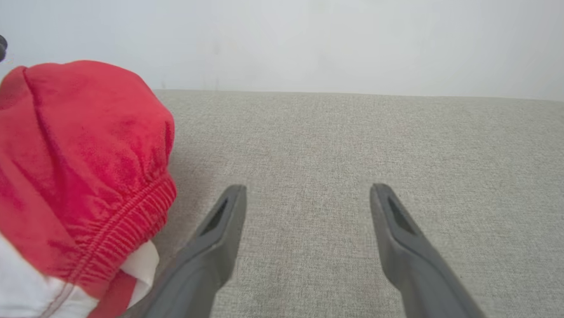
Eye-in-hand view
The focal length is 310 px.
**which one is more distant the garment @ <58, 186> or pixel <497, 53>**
Pixel <497, 53>.

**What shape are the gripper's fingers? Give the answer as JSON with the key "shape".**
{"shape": "long and narrow, with blunt tips"}

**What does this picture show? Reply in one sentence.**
A red and white piece of fabric with a gathered band lies at the left on a grey surface, with two dark gripper fingers reaching in from the bottom and a pale wall behind.

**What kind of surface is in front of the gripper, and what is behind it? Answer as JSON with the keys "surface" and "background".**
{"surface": "grey, finely textured surface", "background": "plain pale wall"}

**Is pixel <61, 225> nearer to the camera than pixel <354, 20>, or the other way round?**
Pixel <61, 225>.

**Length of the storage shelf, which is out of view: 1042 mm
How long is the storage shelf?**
The storage shelf is 1042 mm long.

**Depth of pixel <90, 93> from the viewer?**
Approx. 17.0 centimeters.

